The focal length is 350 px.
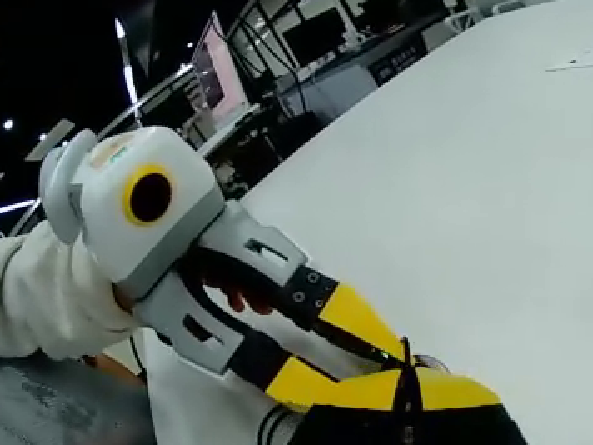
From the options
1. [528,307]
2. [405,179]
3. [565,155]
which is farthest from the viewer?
[405,179]

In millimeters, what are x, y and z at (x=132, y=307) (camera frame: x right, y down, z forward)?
(-89, 44, 168)

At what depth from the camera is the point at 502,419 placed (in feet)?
0.21

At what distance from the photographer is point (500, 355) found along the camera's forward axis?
0.431 feet

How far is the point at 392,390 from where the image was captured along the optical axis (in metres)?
0.09

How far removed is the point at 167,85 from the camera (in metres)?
5.19

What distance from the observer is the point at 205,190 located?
177 millimetres

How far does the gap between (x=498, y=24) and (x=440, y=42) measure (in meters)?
1.59

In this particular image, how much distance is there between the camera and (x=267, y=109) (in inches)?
31.23

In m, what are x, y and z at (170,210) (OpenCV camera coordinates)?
(-0.061, -0.005, 0.162)

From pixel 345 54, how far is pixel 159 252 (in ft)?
8.37

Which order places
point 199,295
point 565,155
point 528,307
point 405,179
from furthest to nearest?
point 405,179 → point 565,155 → point 199,295 → point 528,307

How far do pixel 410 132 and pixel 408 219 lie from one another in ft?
0.63

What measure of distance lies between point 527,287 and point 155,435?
1.019ft

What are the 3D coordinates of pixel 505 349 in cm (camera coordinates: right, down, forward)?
(9.0, 6.0, 13.2)

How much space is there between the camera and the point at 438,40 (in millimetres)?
2023

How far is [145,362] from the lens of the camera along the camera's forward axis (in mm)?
376

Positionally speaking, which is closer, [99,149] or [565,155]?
[99,149]

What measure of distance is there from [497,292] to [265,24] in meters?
5.70

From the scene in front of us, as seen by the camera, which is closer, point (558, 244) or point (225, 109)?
point (558, 244)

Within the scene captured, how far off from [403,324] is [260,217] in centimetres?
33.7

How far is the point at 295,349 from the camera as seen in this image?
232 mm

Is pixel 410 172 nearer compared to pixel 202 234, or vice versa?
pixel 202 234
